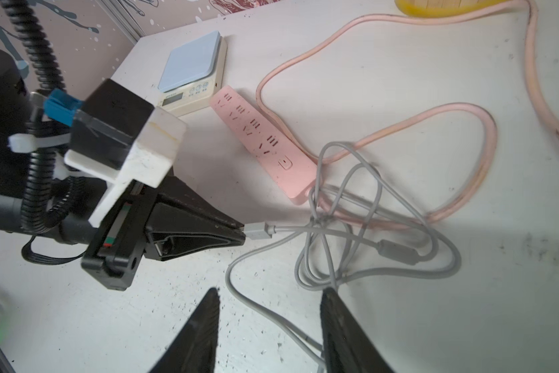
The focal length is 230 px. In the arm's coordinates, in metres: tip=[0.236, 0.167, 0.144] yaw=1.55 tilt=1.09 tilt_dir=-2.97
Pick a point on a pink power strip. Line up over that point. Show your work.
Pink power strip: at (285, 163)
Where the gripper would land: (321, 316)
Error right in the image ≈ -0.017 m
Error up in the image ≈ 0.135 m
Image right, in the arm's axes = (cos(yaw), sin(yaw)) = (cos(1.55), sin(1.55)) = (0.021, 1.000)
Image up, in the arm's axes = (-sin(yaw), cos(yaw)) = (-1.000, 0.021)
Move = error right × image right + error up × image up = -0.017 × (0.021, 1.000) + 0.135 × (-1.000, 0.021) = (-0.135, -0.014) m
New position = tip + move = (0.236, 0.167) + (-0.135, -0.014) = (0.101, 0.153) m
Length of the move = √((-0.135)² + (-0.014)²) = 0.136 m
Lined up to begin with (within 0.02 m)? 0.136 ≥ 0.02, so no
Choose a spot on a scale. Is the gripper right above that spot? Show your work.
Scale: at (192, 75)
Where the gripper would land: (321, 316)
Error right in the image ≈ -0.187 m
Error up in the image ≈ 0.356 m
Image right, in the arm's axes = (cos(yaw), sin(yaw)) = (cos(1.55), sin(1.55)) = (0.021, 1.000)
Image up, in the arm's axes = (-sin(yaw), cos(yaw)) = (-1.000, 0.021)
Move = error right × image right + error up × image up = -0.187 × (0.021, 1.000) + 0.356 × (-1.000, 0.021) = (-0.360, -0.180) m
New position = tip + move = (0.236, 0.167) + (-0.360, -0.180) = (-0.124, -0.013) m
Length of the move = √((-0.360)² + (-0.180)²) = 0.402 m
Lined up (within 0.02 m)? 0.402 ≥ 0.02, so no
